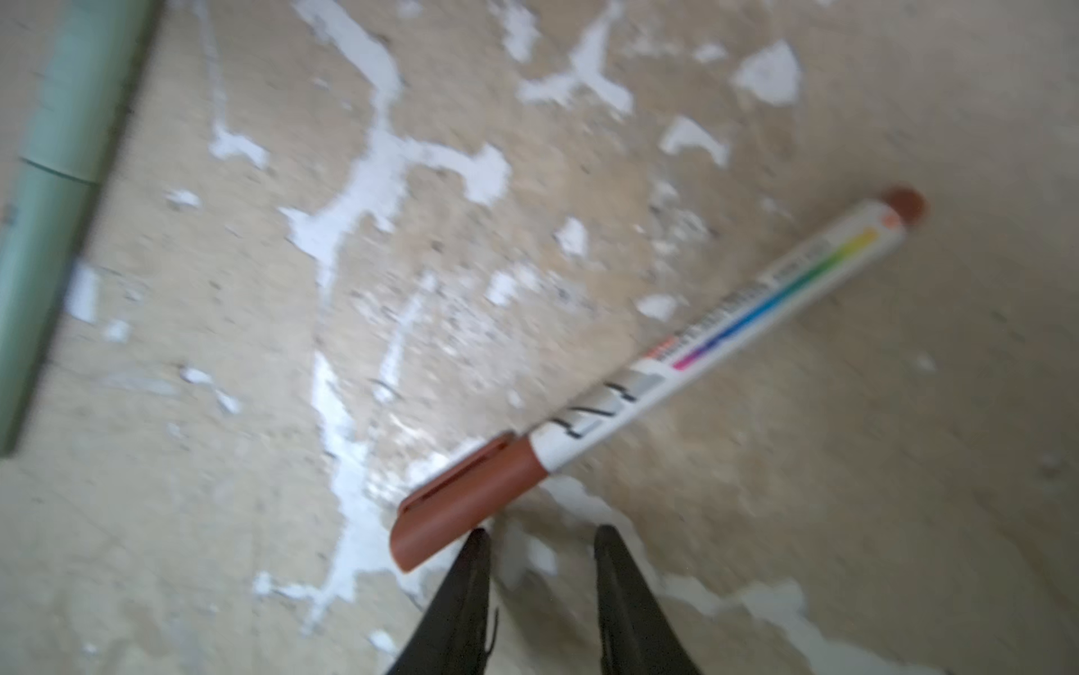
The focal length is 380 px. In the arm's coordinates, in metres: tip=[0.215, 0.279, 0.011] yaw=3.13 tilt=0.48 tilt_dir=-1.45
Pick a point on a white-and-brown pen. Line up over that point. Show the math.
White-and-brown pen: at (717, 338)
Where the gripper would land: (540, 545)
Offset right in the image ≈ 0.041 m
Offset up in the image ≈ 0.050 m
Image right, in the arm's axes = (cos(yaw), sin(yaw)) = (cos(3.13), sin(3.13)) = (-1.000, 0.012)
Image up, in the arm's axes = (-sin(yaw), cos(yaw)) = (-0.012, -1.000)
Move = offset right × image right + offset up × image up = 0.041 × (-1.000, 0.012) + 0.050 × (-0.012, -1.000) = (-0.042, -0.050) m
New position = tip + move = (0.215, 0.279) + (-0.042, -0.050) = (0.173, 0.229) m
Distance to move = √((-0.042)² + (-0.050)²) = 0.065 m
Lined up already (within 0.02 m)? 0.065 ≥ 0.02, so no
